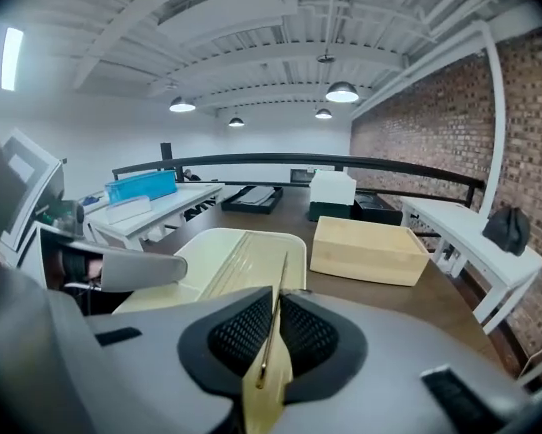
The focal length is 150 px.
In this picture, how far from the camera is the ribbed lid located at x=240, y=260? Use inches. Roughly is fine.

7 in

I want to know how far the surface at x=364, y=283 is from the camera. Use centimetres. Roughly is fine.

27 cm

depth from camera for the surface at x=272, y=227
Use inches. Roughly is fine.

20 in

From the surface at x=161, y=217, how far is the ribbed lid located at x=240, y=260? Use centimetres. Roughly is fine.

74 cm

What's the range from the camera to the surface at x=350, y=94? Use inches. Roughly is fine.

71 in

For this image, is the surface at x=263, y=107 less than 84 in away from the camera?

No

